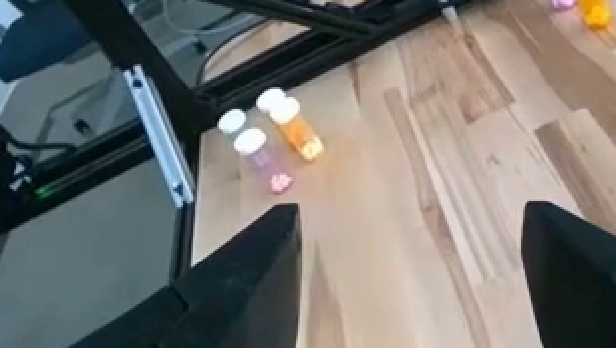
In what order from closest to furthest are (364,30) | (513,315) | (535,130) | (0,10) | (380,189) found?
1. (513,315)
2. (535,130)
3. (380,189)
4. (364,30)
5. (0,10)

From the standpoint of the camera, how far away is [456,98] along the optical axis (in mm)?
566

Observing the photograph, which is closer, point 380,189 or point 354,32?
point 380,189

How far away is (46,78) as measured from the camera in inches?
140.00

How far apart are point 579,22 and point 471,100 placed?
0.399ft

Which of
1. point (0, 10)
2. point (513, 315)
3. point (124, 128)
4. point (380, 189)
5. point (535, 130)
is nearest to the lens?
point (513, 315)

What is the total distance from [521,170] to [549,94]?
8.0 centimetres

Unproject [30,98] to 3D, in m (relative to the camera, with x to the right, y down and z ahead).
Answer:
(-1.443, -0.406, 3.484)

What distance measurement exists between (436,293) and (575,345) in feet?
1.191

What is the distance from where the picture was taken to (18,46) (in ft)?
8.182

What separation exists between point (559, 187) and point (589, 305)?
0.391 metres

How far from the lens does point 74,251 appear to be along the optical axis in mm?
2375

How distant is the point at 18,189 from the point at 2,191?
0.059ft

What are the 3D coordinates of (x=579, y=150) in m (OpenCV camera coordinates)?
(0.199, -0.018, 0.457)

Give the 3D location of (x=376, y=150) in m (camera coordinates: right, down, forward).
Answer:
(0.062, -0.022, 0.571)

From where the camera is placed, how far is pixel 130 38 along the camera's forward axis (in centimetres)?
66.0

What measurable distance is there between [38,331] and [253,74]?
172.5 centimetres

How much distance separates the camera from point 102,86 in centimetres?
313.3

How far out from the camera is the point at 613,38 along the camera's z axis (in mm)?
516

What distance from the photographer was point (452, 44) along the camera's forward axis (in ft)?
2.036

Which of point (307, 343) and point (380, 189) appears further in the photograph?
point (380, 189)

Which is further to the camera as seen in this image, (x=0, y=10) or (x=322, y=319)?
(x=0, y=10)

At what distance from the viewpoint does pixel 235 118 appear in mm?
608
